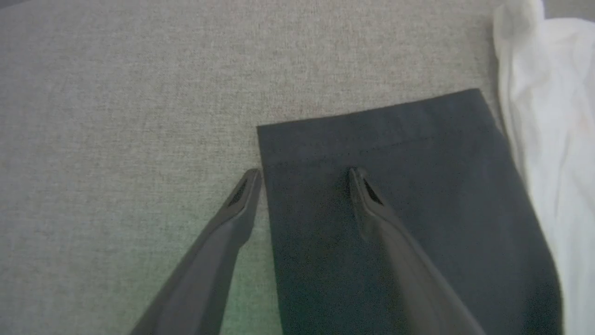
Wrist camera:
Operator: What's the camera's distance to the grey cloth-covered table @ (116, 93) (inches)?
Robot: 5.0 inches
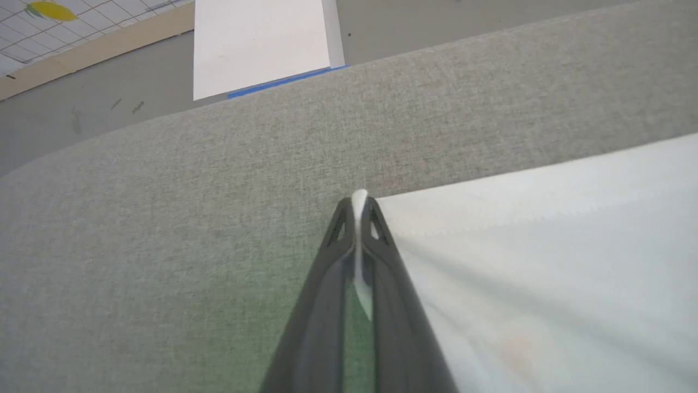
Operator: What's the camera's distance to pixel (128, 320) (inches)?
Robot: 4.8 inches
